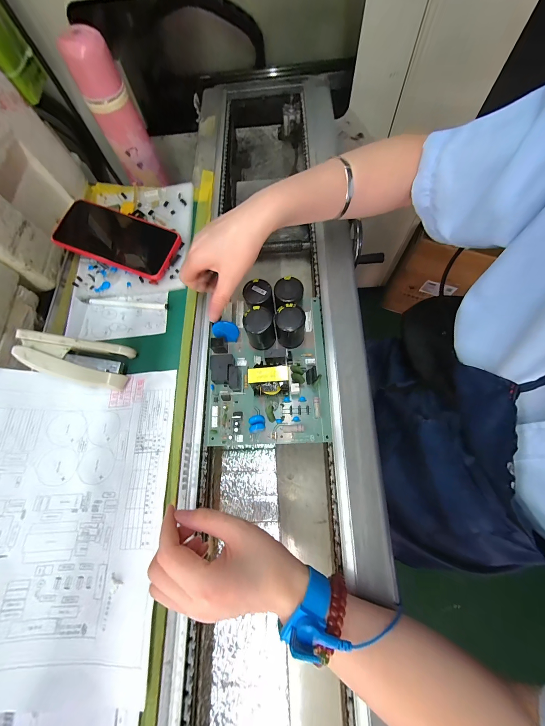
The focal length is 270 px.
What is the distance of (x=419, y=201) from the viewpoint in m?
0.293

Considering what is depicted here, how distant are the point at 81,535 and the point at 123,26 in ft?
3.228

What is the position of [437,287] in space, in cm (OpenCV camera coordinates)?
(57.7, -26.4, 94.8)

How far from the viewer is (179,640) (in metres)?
0.250

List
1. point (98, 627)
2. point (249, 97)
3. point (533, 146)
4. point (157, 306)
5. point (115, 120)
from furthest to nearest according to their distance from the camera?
point (249, 97), point (115, 120), point (157, 306), point (98, 627), point (533, 146)

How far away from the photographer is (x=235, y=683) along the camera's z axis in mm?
316

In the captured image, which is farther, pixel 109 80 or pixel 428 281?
pixel 428 281

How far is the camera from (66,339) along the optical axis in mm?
307

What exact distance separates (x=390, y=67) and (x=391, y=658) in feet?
2.953

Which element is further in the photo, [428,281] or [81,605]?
[428,281]

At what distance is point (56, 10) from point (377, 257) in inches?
25.34

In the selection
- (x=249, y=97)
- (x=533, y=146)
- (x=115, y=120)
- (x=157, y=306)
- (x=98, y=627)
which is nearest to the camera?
(x=533, y=146)

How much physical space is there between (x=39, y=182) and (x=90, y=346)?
33.1 centimetres

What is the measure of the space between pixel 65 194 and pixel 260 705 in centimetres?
78.5

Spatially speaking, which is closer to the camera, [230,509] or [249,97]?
[230,509]

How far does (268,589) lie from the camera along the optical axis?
202 mm

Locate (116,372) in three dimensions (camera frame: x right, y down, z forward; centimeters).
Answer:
(-18.4, 1.1, 31.8)

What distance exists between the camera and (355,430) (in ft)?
0.979

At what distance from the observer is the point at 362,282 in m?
1.103

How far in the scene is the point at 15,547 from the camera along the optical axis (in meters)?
0.262

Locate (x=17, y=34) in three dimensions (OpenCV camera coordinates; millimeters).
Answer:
(-363, -467, 384)

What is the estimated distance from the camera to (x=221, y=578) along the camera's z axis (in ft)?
0.616

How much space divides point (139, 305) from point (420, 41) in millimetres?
719
